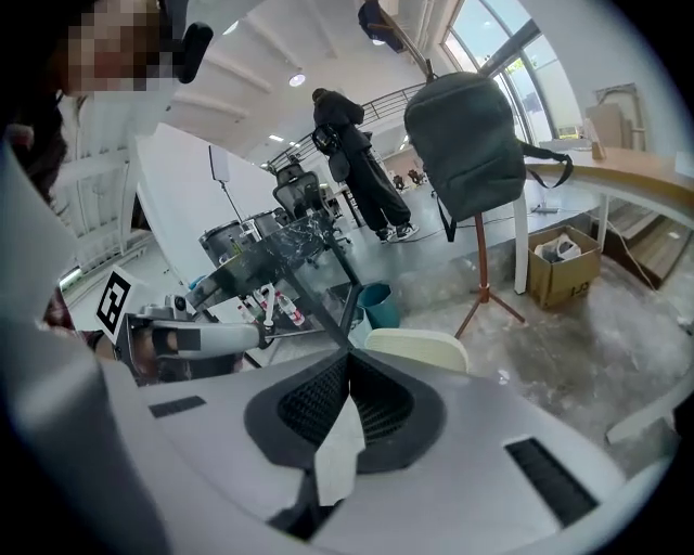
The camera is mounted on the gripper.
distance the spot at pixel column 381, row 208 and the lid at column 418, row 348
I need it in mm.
1515

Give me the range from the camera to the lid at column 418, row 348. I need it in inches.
9.8

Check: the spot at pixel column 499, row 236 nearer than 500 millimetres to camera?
Nope.

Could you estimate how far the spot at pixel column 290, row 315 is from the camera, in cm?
88.2

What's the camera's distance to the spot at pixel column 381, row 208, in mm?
1553

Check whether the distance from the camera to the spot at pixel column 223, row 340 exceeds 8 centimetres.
Yep.

